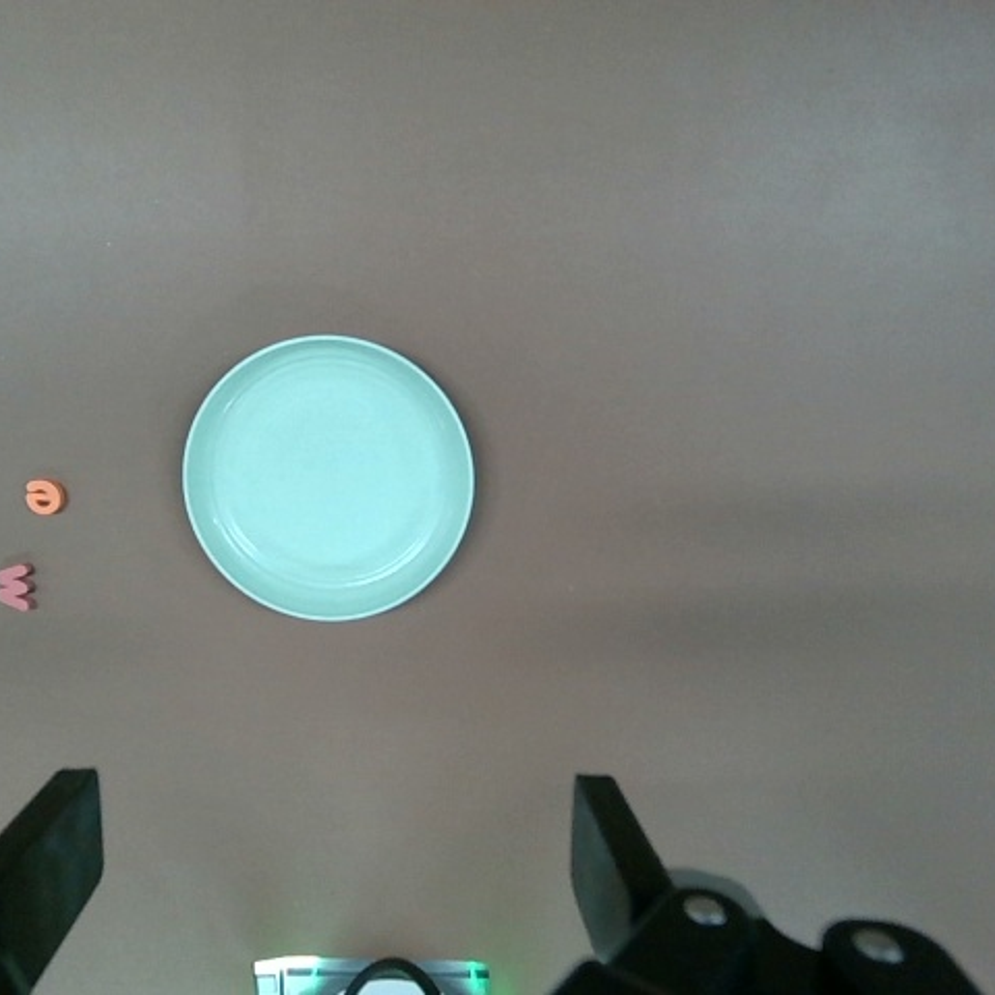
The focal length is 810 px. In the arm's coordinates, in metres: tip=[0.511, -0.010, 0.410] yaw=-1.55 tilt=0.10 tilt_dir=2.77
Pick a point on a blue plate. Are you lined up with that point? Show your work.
Blue plate: at (330, 471)
Where the gripper would land: (397, 467)
Gap right in the picture ≈ -0.047 m
Gap up in the picture ≈ -0.003 m
Picture right, in the arm's axes = (cos(yaw), sin(yaw)) = (cos(-1.55), sin(-1.55)) = (0.021, -1.000)
Picture up, in the arm's axes = (-sin(yaw), cos(yaw)) = (1.000, 0.021)
Move = gap right · picture right + gap up · picture up = -0.047 · (0.021, -1.000) + (-0.003) · (1.000, 0.021) = (-0.004, 0.047) m
Target = tip + move = (0.511, -0.010) + (-0.004, 0.047) = (0.507, 0.037) m
Distance to move = √((-0.004)² + 0.047²) = 0.047 m
Lined up (within 0.02 m)? 0.047 ≥ 0.02, so no
